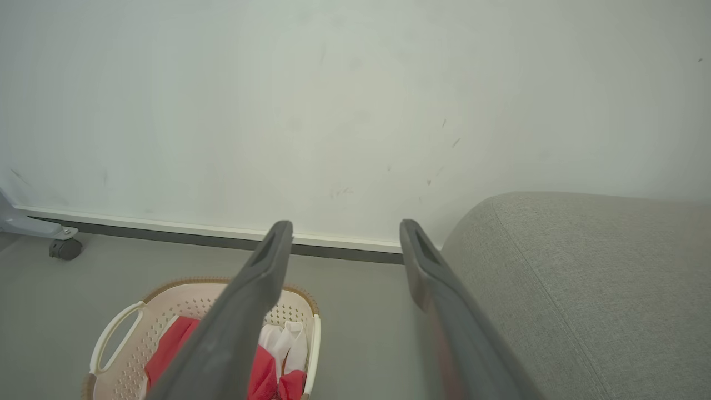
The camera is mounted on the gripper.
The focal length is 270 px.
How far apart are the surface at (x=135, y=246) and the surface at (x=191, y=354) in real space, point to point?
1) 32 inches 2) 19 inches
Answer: 1)
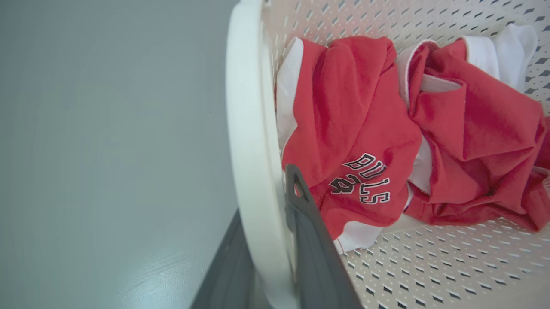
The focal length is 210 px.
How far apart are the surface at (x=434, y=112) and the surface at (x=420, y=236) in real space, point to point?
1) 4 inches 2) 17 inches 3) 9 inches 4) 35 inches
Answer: 1)
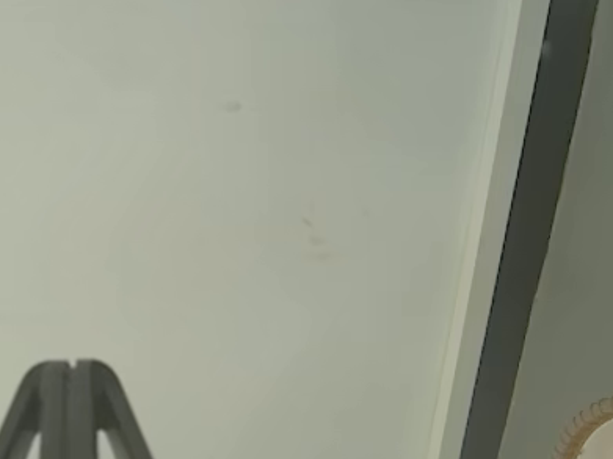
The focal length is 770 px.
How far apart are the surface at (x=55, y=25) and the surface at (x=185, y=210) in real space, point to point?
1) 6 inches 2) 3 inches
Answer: 1)
